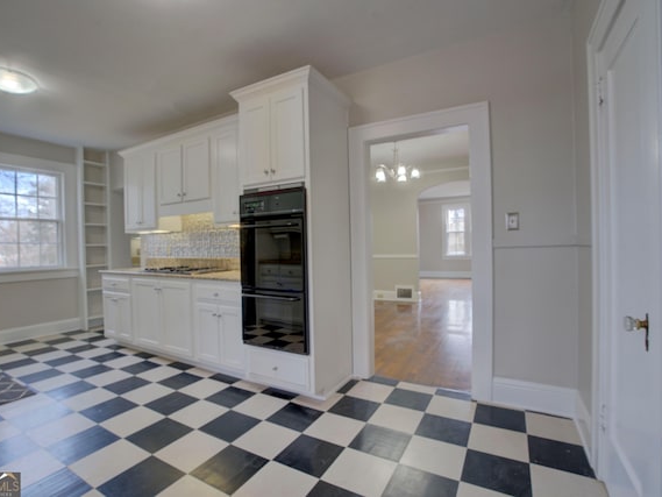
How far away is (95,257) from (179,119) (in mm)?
2611

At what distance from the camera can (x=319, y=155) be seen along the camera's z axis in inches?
97.1

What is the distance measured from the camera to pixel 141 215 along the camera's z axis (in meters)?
3.84

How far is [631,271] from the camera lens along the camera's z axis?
131cm

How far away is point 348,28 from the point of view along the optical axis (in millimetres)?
2258

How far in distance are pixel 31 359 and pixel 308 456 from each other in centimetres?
345

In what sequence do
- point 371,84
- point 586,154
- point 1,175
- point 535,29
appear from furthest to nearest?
point 1,175, point 371,84, point 535,29, point 586,154

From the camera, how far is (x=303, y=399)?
2.44m

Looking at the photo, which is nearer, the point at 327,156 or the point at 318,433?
the point at 318,433

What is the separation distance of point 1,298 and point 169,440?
3.79 metres

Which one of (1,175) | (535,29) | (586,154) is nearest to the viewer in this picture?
(586,154)

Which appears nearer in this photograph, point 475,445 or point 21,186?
point 475,445

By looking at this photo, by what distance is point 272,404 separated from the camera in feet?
7.78

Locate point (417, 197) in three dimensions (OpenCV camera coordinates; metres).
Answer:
(1.69, -1.02, 6.47)

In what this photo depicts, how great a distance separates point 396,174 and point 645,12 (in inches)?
178

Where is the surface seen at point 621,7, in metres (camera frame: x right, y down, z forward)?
(1.12, -0.93, 1.30)

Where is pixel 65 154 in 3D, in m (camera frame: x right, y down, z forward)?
(-3.86, -1.37, 4.55)

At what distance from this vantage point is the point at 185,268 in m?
3.87

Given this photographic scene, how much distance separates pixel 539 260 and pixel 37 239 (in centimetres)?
580

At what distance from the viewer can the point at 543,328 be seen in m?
2.27

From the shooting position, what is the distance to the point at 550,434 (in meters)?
2.01

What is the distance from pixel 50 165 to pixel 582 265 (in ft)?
19.9

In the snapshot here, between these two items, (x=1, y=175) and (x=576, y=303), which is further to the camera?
(x=1, y=175)
